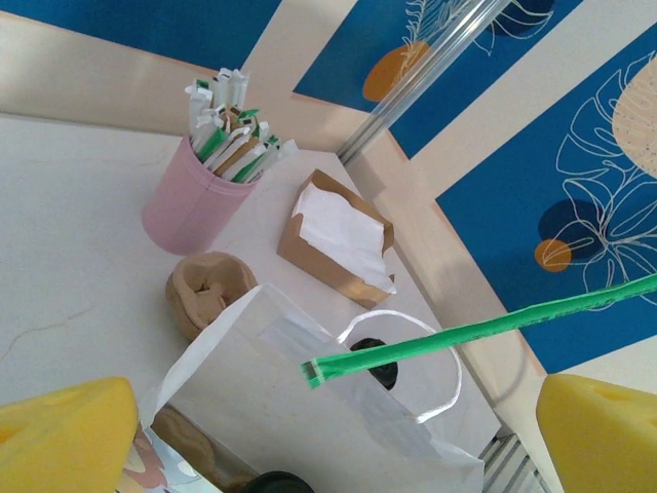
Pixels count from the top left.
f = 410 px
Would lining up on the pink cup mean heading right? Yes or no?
no
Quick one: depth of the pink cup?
It's 484 mm away.
